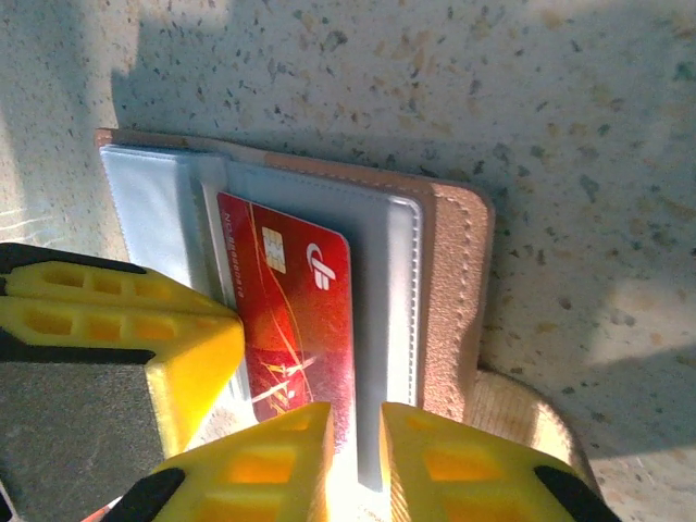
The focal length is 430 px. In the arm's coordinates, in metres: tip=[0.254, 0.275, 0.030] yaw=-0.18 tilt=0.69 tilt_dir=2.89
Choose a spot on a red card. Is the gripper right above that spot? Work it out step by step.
Red card: pixel (288, 263)
Spot straight below the gripper: (383, 398)
Offset right in the picture: about -0.027 m
Offset up in the picture: about 0.028 m
Picture right, in the arm's axes = (cos(yaw), sin(yaw)) = (cos(-0.18), sin(-0.18)) = (0.984, -0.179)
Picture up, in the arm's axes = (-sin(yaw), cos(yaw)) = (0.179, 0.984)
Move = offset right * picture right + offset up * picture up = -0.027 * (0.984, -0.179) + 0.028 * (0.179, 0.984) = (-0.022, 0.032) m
Target = tip + move = (0.254, 0.275) + (-0.022, 0.032) = (0.232, 0.307) m
Distance to move = sqrt((-0.022)^2 + 0.032^2) = 0.039 m
Lined up (within 0.02 m)? 0.039 >= 0.02, so no
